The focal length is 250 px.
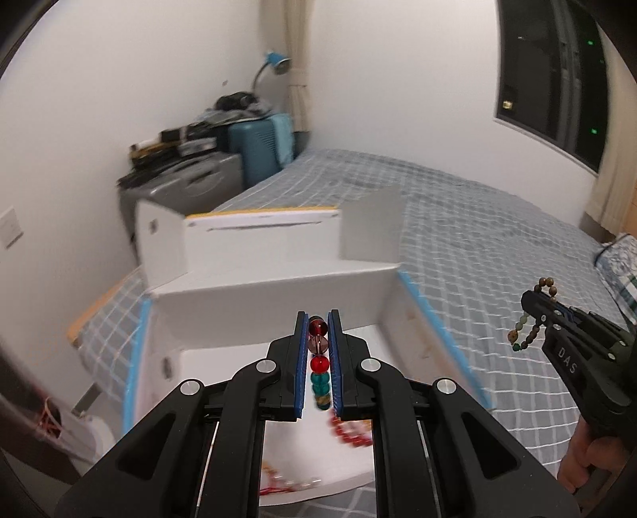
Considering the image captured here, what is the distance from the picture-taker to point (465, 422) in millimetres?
48

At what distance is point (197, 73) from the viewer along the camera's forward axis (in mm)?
712

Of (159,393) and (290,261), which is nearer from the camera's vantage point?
(159,393)

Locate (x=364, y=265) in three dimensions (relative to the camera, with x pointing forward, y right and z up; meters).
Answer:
(0.345, 0.067, -0.005)

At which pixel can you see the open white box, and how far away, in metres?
[279,287], 0.294 metres

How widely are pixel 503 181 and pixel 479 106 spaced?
0.404 m

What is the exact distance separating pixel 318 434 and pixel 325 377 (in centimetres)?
20.7

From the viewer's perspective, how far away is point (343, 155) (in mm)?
1139

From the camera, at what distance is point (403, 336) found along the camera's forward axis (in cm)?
32.4

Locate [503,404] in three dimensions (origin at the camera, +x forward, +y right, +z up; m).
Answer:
(0.258, 0.301, -0.229)

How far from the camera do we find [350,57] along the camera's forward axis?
90.2cm

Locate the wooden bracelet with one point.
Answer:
(530, 331)

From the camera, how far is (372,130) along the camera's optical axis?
43.16 inches

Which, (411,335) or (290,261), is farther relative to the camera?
(290,261)

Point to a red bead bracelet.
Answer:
(352, 432)

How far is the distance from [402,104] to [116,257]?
1412 millimetres

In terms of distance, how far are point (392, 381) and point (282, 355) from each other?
0.135ft

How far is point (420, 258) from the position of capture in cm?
57.9

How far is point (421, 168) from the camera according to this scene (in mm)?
1070

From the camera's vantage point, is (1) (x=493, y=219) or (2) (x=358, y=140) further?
(2) (x=358, y=140)
